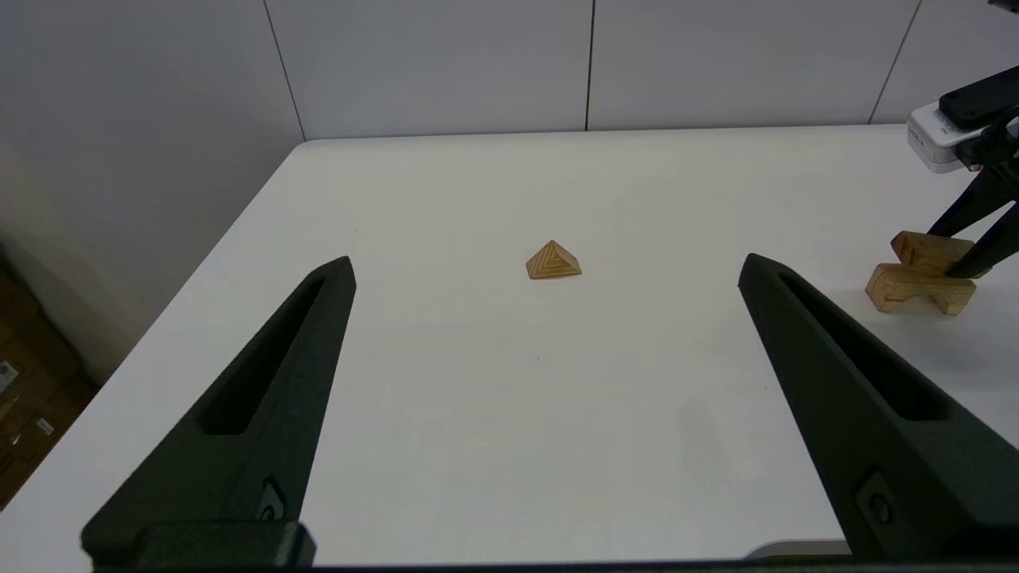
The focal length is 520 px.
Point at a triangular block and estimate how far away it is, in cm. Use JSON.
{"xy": [553, 260], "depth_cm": 46.0}
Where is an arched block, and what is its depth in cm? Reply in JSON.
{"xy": [916, 289], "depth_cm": 39.8}
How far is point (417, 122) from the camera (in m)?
0.71
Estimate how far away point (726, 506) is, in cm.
29.6
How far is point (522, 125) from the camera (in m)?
0.71
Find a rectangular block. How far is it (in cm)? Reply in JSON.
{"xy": [923, 248], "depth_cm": 39.2}
